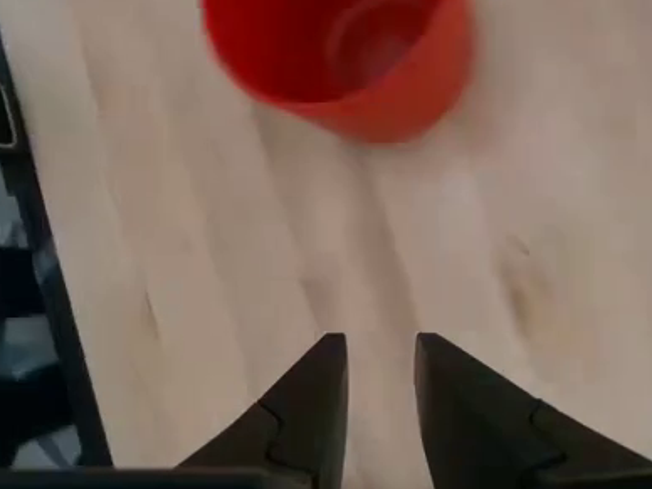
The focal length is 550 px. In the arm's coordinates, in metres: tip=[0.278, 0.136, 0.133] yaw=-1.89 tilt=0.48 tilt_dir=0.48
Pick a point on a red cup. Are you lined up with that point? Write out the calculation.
Red cup: pixel (338, 29)
Spot straight below the gripper: (474, 291)
Offset right in the picture ≈ -0.061 m
Offset up in the picture ≈ 0.122 m
Picture right, in the arm's axes = (cos(yaw), sin(yaw)) = (cos(-1.89), sin(-1.89)) = (-0.314, -0.949)
Picture up, in the arm's axes = (-sin(yaw), cos(yaw)) = (0.949, -0.314)
Move = offset right · picture right + offset up · picture up = -0.061 · (-0.314, -0.949) + 0.122 · (0.949, -0.314) = (0.135, 0.020) m
Target = tip + move = (0.278, 0.136) + (0.135, 0.020) = (0.413, 0.156) m
Distance to move = √(0.135² + 0.020²) = 0.136 m
Lined up (within 0.02 m)? 0.136 ≥ 0.02, so no
